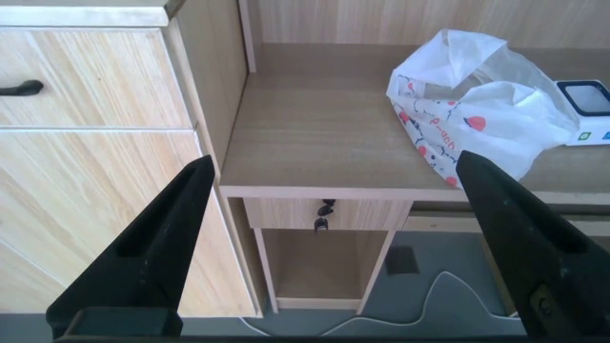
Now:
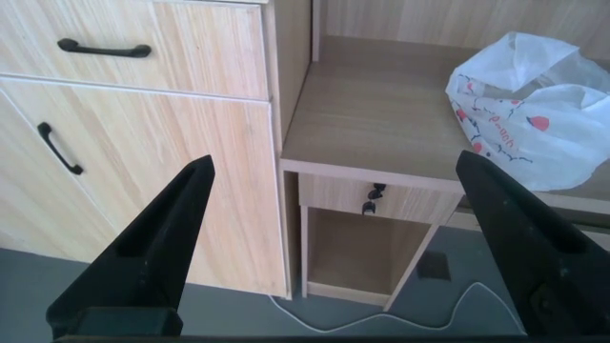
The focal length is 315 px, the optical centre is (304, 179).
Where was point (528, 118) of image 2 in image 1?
[465, 119]
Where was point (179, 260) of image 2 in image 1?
on the gripper
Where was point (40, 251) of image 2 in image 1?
out of view
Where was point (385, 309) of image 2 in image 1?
[358, 312]
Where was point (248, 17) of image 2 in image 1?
[149, 42]
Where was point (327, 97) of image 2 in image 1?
[267, 111]
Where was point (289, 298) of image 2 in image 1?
[260, 316]
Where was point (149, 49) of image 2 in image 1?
[40, 84]
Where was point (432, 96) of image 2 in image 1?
[374, 99]
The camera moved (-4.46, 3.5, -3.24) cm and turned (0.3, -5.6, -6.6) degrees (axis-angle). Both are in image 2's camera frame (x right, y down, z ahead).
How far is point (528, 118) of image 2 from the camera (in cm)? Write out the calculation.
Same point in image 1: (465, 119)
Lens distortion: small
Without the rotation = (465, 119) rotated by (-0.3, 5.6, 6.6) degrees = (512, 139)
Parallax in y = 139 - 118 = 21 px
Pixels from centre = 139 - 179 = -40 px
Depth = (focal length * move down - pixels from centre * move ahead) / parallax = (315 * 3.5 - (-40) * (-3.24)) / 21 = (1102.5 - 129.6) / 21 = 972.9 / 21 = 46.3 cm
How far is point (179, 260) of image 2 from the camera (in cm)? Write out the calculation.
Same point in image 1: it moves with the camera, so can't triangulate
Depth by eye ≈ 9.7 cm
